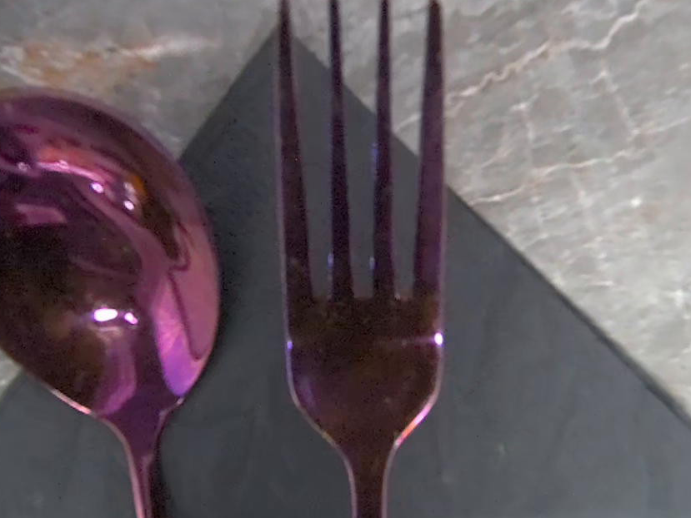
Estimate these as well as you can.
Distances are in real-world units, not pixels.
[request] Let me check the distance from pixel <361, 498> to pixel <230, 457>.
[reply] 30 mm.
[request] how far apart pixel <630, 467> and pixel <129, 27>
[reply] 120 mm.
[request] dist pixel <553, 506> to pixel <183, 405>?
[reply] 75 mm.
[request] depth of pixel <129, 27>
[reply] 95 mm.
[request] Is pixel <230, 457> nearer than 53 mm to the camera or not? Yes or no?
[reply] No.
